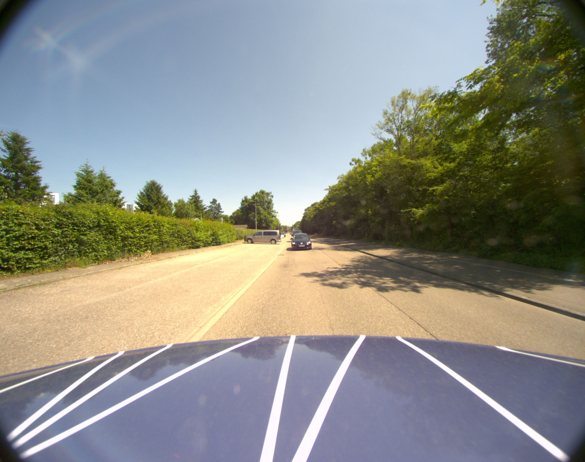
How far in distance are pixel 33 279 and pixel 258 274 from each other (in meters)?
7.11

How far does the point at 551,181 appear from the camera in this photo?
31.0ft

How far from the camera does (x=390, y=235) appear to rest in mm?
23435

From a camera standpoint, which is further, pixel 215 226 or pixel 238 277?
pixel 215 226

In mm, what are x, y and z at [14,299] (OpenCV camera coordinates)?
(-6712, 1586, 4940)

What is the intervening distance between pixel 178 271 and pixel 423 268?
10.4 meters

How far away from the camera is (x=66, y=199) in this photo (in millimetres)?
25811

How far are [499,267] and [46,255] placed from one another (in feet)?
54.3

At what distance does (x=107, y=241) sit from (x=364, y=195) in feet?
80.0

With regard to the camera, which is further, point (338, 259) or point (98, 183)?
point (98, 183)

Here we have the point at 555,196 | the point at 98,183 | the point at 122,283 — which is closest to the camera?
the point at 122,283

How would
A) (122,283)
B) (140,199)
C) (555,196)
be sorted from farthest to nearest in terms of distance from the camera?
(140,199) > (555,196) > (122,283)

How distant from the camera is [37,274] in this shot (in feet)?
22.3

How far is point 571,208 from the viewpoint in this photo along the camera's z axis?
6.52 m

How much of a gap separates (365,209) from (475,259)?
21014 millimetres

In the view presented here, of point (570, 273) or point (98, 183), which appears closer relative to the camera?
point (570, 273)

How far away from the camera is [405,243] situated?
18.1m

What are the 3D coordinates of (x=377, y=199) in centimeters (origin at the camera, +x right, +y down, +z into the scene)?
(914, -368, 2246)

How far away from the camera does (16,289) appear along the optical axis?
5510 mm

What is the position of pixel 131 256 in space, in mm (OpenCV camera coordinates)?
(-8241, 1171, 10429)

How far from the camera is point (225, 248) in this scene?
1999 cm

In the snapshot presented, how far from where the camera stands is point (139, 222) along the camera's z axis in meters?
11.3

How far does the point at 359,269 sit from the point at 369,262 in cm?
256
